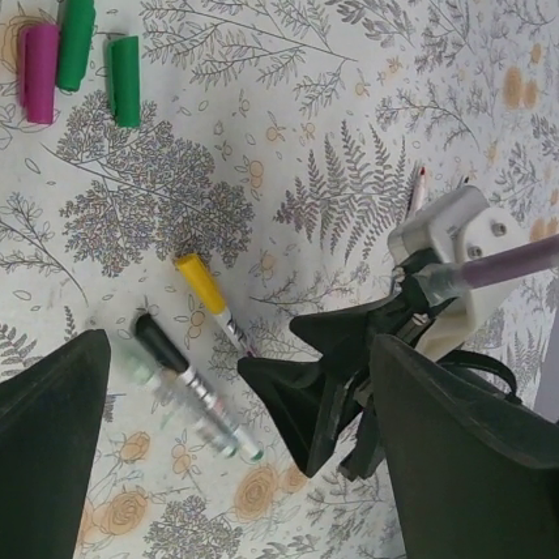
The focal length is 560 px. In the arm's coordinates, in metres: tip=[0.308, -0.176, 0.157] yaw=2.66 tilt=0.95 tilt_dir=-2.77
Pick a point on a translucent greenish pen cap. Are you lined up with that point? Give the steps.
Translucent greenish pen cap: pixel (76, 28)
Spot straight below the gripper: (25, 261)
Offset right in the picture ~ 0.025 m
Offset up in the picture ~ 0.102 m
Picture right, in the arm's axes = (cos(yaw), sin(yaw)) = (cos(2.66), sin(2.66)) = (-0.886, 0.463)
Picture up, in the arm's axes = (-sin(yaw), cos(yaw)) = (-0.463, -0.886)
Move = offset right * picture right + offset up * picture up = 0.025 * (-0.886, 0.463) + 0.102 * (-0.463, -0.886) = (-0.069, -0.079) m
Target = tip + move = (0.308, -0.176) + (-0.069, -0.079) = (0.239, -0.255) m
Length of the move = sqrt((-0.069)**2 + (-0.079)**2) = 0.105 m
Lined up (within 0.02 m)? 0.105 >= 0.02, so no
